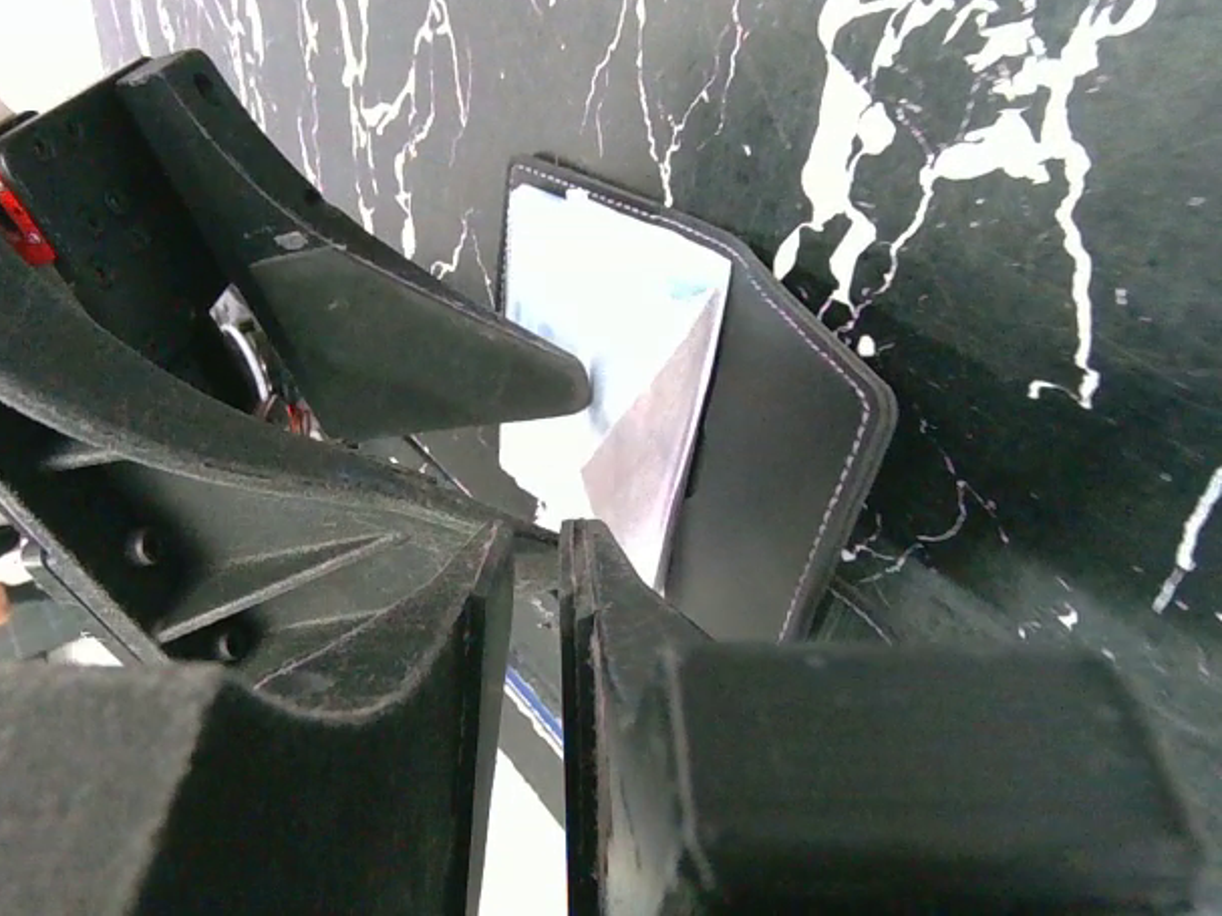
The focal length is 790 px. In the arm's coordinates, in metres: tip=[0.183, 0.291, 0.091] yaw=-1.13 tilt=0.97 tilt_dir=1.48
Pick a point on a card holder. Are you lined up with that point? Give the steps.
Card holder: pixel (800, 417)
Going straight down, the gripper lands at: (759, 437)
Offset right in the image ~ 0.011 m
Offset up in the image ~ 0.009 m
Image right, in the arm's axes = (cos(yaw), sin(yaw)) = (cos(-1.13), sin(-1.13)) = (0.427, -0.904)
Image up, in the arm's axes = (-sin(yaw), cos(yaw)) = (0.904, 0.427)
Move = offset right * image right + offset up * image up = 0.011 * (0.427, -0.904) + 0.009 * (0.904, 0.427) = (0.013, -0.006) m
Goal = tip + move = (0.183, 0.291) + (0.013, -0.006) = (0.196, 0.285) m
Distance to move = sqrt(0.013**2 + (-0.006)**2) = 0.014 m
Lined up (within 0.02 m)? 0.014 < 0.02, so yes
